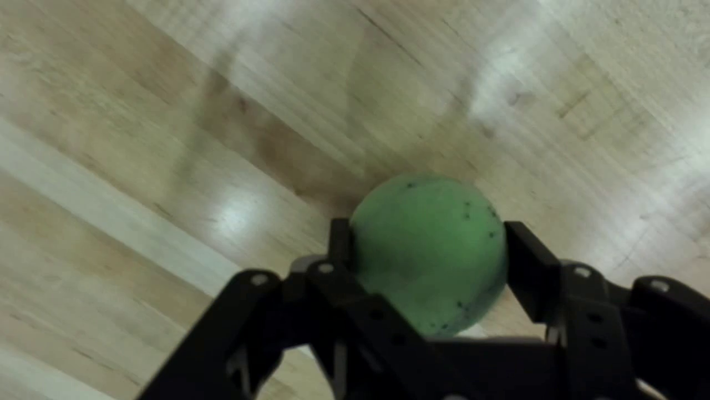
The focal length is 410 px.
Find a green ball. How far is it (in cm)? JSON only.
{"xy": [425, 221], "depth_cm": 14.4}
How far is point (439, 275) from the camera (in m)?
0.140
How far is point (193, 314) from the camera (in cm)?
23.2
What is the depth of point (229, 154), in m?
0.194
